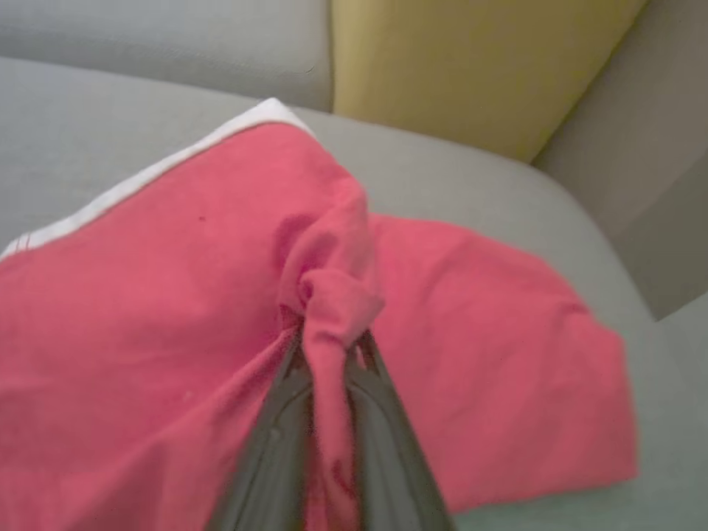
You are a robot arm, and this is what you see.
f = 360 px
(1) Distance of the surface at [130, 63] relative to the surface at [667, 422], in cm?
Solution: 67.3 cm or so.
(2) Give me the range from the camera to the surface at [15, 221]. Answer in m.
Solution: Roughly 0.199 m from the viewpoint.
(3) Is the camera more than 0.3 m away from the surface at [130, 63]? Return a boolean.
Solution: True
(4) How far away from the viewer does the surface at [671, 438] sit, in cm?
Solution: About 24.8 cm from the camera.
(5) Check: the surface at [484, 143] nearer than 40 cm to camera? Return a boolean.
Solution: False
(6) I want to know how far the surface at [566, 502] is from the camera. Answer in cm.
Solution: 19.6 cm from the camera.
